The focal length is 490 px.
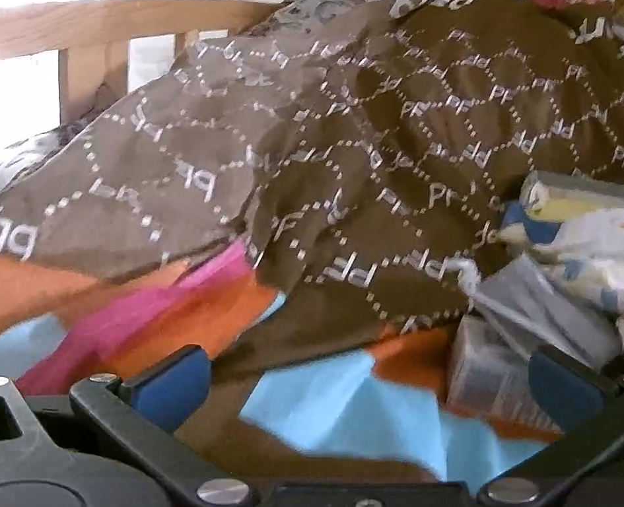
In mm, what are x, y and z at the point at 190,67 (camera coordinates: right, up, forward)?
(-131, 192, 480)

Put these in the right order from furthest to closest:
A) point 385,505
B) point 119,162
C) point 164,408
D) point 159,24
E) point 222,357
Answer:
point 159,24 → point 119,162 → point 222,357 → point 164,408 → point 385,505

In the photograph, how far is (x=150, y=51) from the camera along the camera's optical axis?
2.220 ft

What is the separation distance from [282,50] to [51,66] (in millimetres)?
316

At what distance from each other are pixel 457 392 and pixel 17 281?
0.245 metres

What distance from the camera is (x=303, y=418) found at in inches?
8.40

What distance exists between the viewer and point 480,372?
263 mm

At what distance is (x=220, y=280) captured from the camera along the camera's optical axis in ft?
0.832

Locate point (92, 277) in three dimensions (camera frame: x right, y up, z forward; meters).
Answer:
(-0.112, -0.013, 0.235)

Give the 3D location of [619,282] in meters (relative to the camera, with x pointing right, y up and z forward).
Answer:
(0.180, -0.019, 0.250)

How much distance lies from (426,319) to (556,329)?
8.1 centimetres

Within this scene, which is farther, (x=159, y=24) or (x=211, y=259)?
(x=159, y=24)

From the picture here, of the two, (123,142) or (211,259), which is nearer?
(211,259)

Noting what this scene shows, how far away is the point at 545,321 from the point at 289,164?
0.774 feet

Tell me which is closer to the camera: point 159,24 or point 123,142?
point 123,142

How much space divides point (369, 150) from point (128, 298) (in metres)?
0.313

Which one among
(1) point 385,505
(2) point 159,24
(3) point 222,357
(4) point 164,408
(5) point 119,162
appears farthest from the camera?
(2) point 159,24

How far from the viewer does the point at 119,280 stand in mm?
239

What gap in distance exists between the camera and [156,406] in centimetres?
10.9

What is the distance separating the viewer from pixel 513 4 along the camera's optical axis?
73.7cm

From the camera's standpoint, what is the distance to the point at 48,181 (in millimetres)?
260

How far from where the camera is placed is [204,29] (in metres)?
0.752

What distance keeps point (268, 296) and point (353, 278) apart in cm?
8.6
